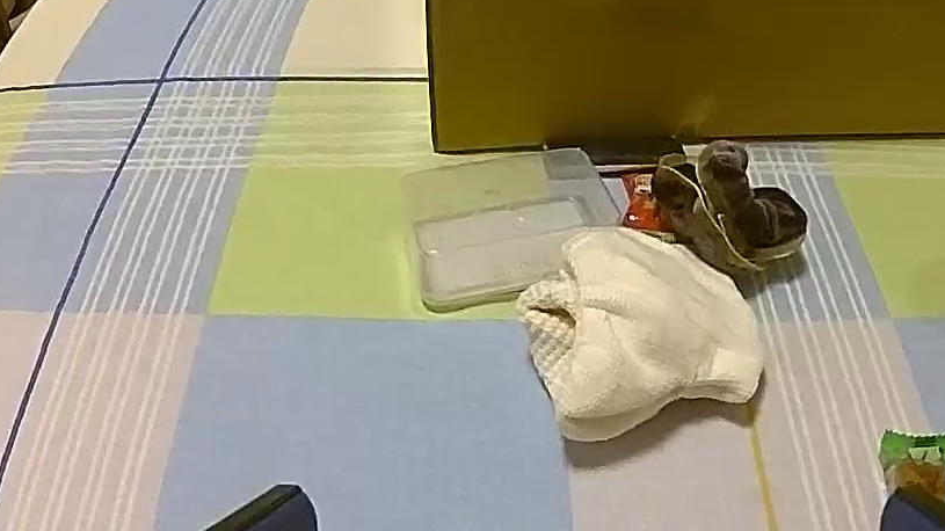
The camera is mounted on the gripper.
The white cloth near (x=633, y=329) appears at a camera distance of 29.0 centimetres.
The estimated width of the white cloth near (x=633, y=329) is 8.6 centimetres.
